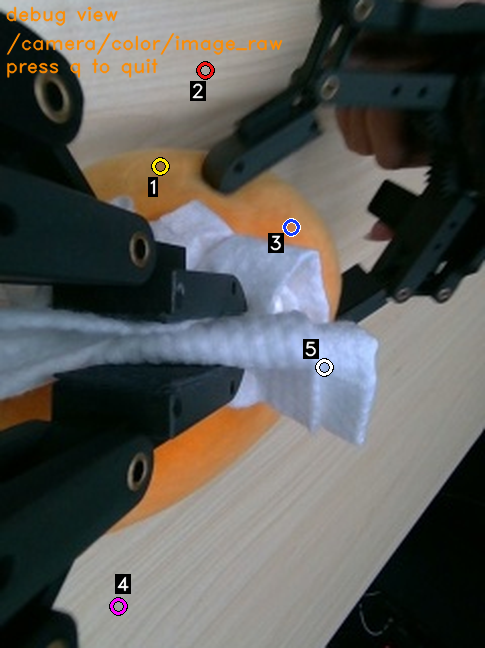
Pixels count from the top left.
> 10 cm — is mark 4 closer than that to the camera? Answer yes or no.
No
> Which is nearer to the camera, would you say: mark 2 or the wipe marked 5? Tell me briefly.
I'd say the wipe marked 5.
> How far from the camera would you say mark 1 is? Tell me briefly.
Mark 1 sits about 11.5 cm away.
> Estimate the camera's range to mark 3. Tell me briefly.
Looks like 12.6 cm.
